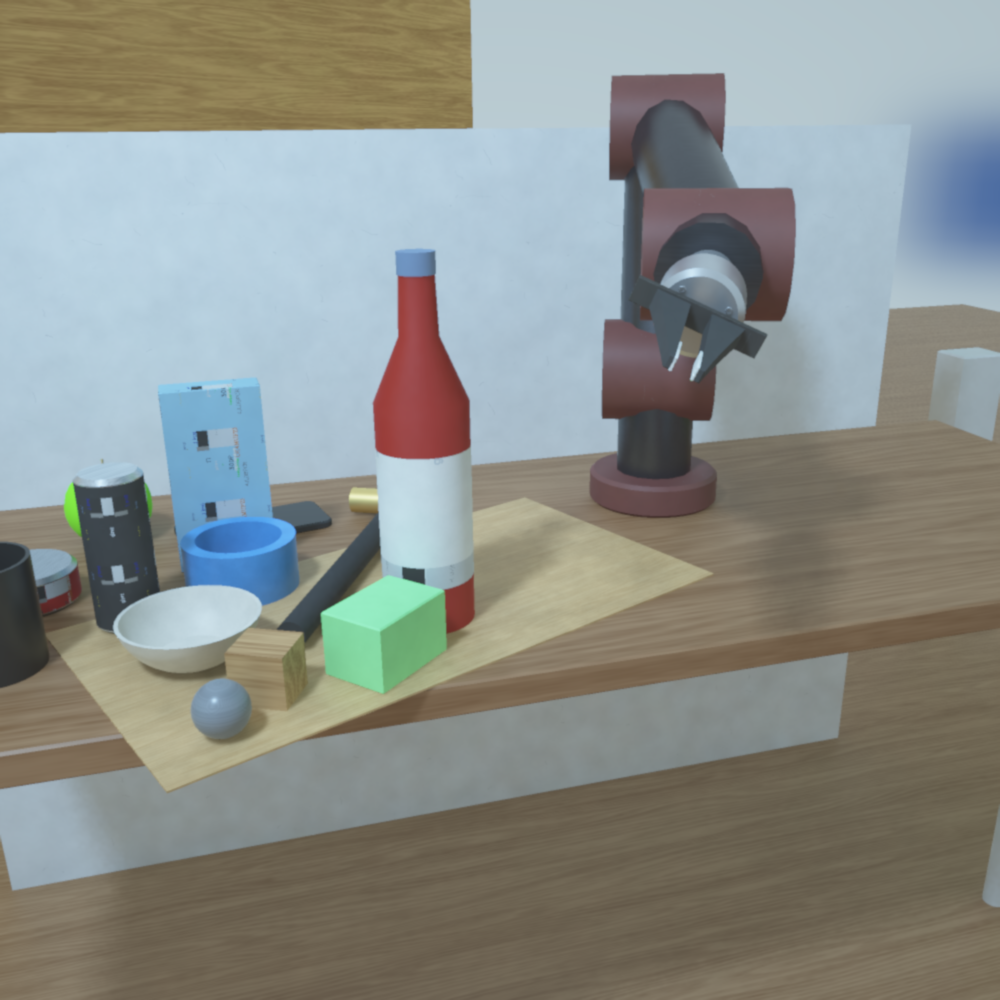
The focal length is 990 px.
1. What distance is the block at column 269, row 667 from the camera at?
About 69.1 cm from the camera.
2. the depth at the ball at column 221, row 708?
About 64.9 cm from the camera.
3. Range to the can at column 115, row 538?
Depth: 78.3 cm.
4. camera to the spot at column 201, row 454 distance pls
Maybe 90.5 cm.
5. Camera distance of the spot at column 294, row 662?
Estimated at 70.9 cm.
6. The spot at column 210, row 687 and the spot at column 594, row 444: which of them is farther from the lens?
The farther one is the spot at column 594, row 444.
